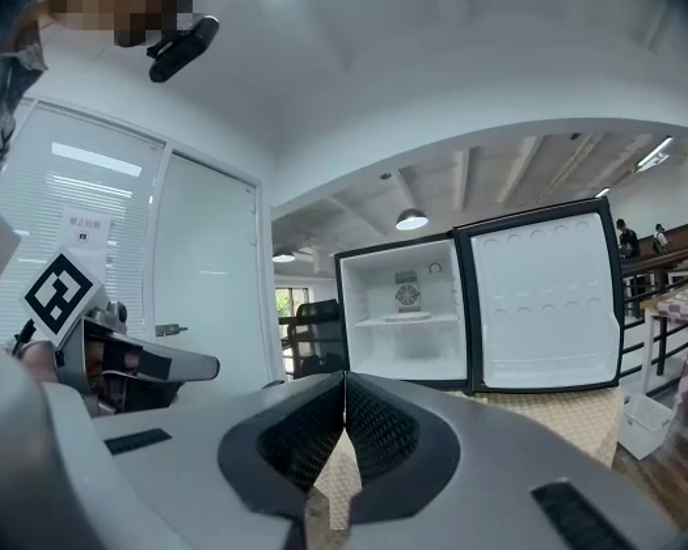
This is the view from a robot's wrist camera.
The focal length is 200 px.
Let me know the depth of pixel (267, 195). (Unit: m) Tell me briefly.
Estimated at 1.97 meters.
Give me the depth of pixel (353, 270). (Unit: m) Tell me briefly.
Roughly 0.76 meters.
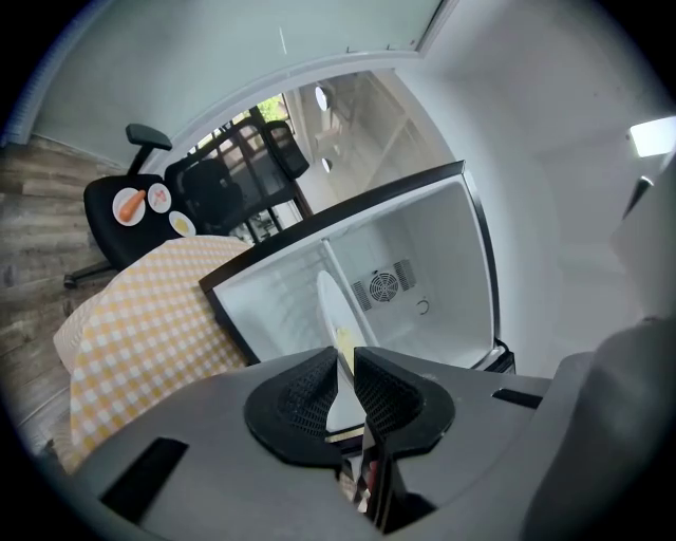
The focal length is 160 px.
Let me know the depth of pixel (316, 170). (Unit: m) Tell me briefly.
Estimated at 4.08 meters.
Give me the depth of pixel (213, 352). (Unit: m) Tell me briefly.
Roughly 0.19 meters.
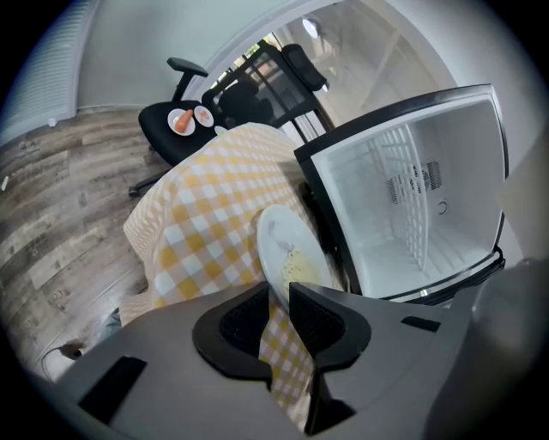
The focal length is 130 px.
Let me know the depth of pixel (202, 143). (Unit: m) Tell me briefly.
Estimated at 0.45 meters.
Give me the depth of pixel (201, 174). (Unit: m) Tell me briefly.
Roughly 0.09 meters.
